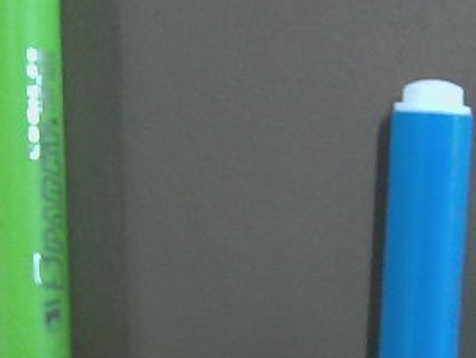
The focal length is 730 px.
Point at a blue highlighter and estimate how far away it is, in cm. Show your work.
Location: (431, 122)
Endpoints: (384, 296), (460, 301)
Size in pixels = √((460 - 384)² + (301 - 296)²) = 76 px
Real size ≈ 1.5 cm
Depth = focal length · real size / size in pixels = 730 · 1.5 / 76 = 14.4 cm
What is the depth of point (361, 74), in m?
0.152
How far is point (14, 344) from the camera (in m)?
0.139
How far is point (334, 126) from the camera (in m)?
0.152
